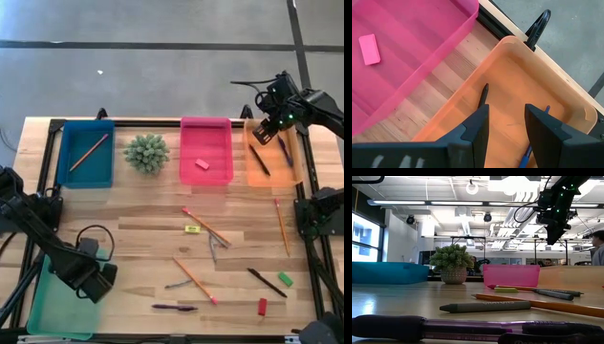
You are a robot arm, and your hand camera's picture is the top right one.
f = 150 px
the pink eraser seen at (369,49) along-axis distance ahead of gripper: 15.6 centimeters.
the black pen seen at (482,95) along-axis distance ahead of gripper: 14.9 centimeters.
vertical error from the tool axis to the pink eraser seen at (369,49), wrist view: Up: 2.3 centimeters.
